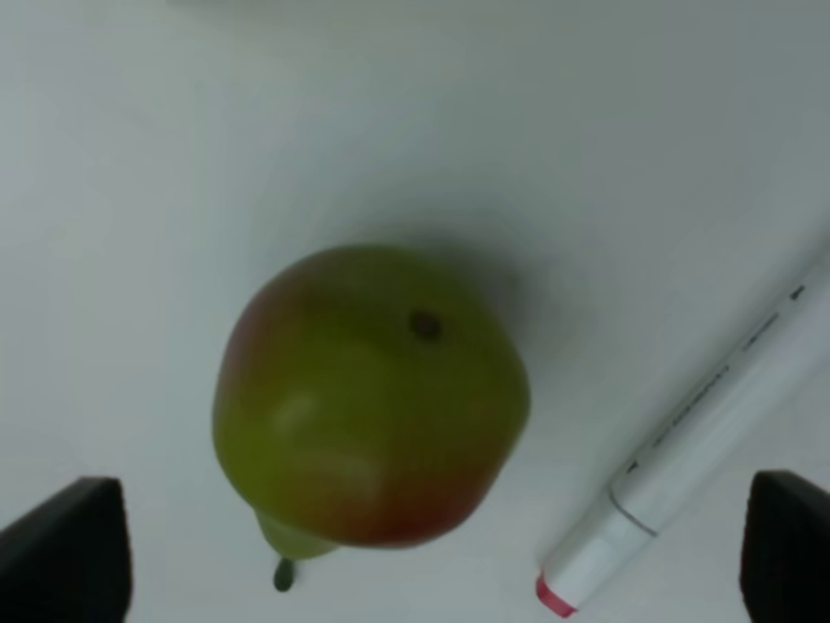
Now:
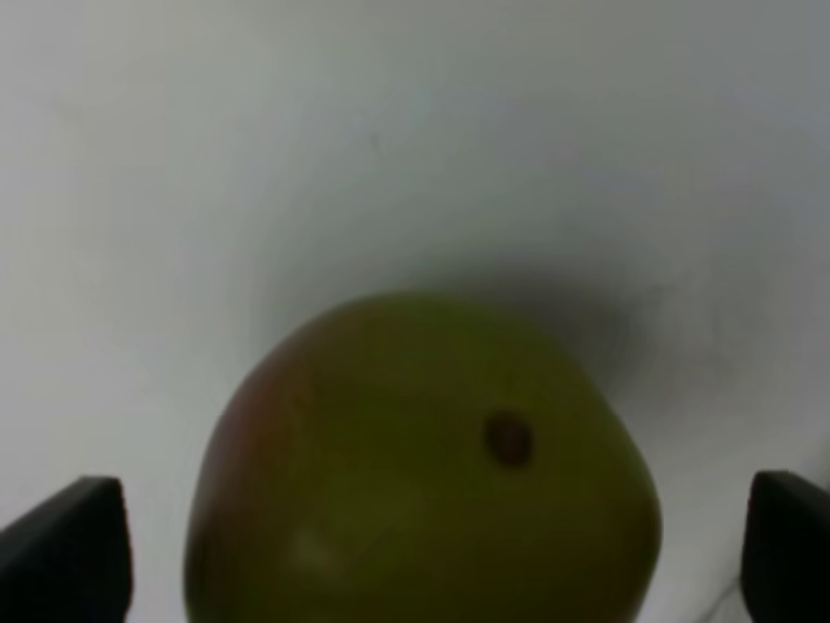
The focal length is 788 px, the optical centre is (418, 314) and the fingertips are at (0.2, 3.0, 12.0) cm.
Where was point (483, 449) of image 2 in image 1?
[408, 330]
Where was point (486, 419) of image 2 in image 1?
[411, 314]
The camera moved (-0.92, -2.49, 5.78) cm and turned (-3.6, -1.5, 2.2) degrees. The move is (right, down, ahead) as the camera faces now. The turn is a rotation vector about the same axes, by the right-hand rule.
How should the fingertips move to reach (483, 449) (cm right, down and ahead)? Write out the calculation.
In image 1: (408, 330)
Lens distortion: small
Without the rotation = (408, 330) rotated by (3.6, 1.5, -2.2) degrees = (428, 280)
Shift in y = 280 − 449 = -169 px
Pixels from centre = 280 − 314 = -34 px
Depth = (focal length × move down − pixels from centre × move ahead) ÷ shift = (788 × (-2.49) − (-34) × 5.78) ÷ (-169) = (-1962.12 − (-196.52)) ÷ (-169) = -1765.6 ÷ (-169) = 10.4 cm
Right of the camera = (x − centre x) × depth ÷ focal length = (483 − 418) × 10.4 ÷ 788 = 0.9 cm
Down from the camera = (y − centre y) × depth ÷ focal length = (449 − 314) × 10.4 ÷ 788 = 1.8 cm
Offset = (right, down, depth) − fingertips = (0.9, 1.8, 10.4) − (0.2, 3.0, 12.0) = (0.7, -1.2, -1.6) cm
Would closing now pinch that exact spot? maybe
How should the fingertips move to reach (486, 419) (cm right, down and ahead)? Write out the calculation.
In image 1: (411, 314)
Lens distortion: small
Without the rotation = (411, 314) rotated by (3.6, 1.5, -2.2) degrees = (431, 264)
Shift in y = 264 − 419 = -155 px
Pixels from centre = 264 − 314 = -50 px
Depth = (focal length × move down − pixels from centre × move ahead) ÷ shift = (788 × (-2.49) − (-50) × 5.78) ÷ (-155) = (-1962.12 − (-289)) ÷ (-155) = -1673.12 ÷ (-155) = 10.8 cm
Right of the camera = (x − centre x) × depth ÷ focal length = (486 − 418) × 10.8 ÷ 788 = 0.9 cm
Down from the camera = (y − centre y) × depth ÷ focal length = (419 − 314) × 10.8 ÷ 788 = 1.4 cm
Offset = (right, down, depth) − fingertips = (0.9, 1.4, 10.8) − (0.2, 3.0, 12.0) = (0.7, -1.6, -1.2) cm
Would closing now pinch that exact spot? no
